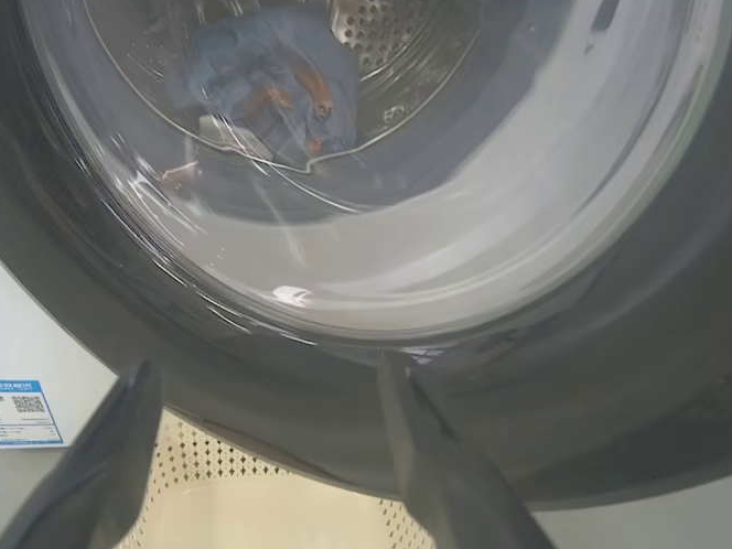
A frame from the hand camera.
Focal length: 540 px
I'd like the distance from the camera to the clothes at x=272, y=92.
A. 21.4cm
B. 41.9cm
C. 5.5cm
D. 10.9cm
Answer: B.
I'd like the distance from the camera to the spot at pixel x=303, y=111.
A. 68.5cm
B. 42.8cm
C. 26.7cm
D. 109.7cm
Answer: B.
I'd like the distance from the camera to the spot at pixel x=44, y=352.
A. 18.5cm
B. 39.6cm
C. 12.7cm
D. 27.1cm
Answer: B.
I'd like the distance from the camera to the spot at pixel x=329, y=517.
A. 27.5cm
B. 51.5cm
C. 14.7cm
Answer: B.
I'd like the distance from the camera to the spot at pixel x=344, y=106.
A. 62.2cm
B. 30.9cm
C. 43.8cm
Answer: C.
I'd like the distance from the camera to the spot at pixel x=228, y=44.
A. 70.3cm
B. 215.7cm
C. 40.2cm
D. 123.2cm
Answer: C.
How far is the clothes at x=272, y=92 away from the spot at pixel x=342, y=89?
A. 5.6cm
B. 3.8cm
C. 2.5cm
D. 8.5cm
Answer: A.
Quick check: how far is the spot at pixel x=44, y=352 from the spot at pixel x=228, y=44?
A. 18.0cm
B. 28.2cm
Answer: B.
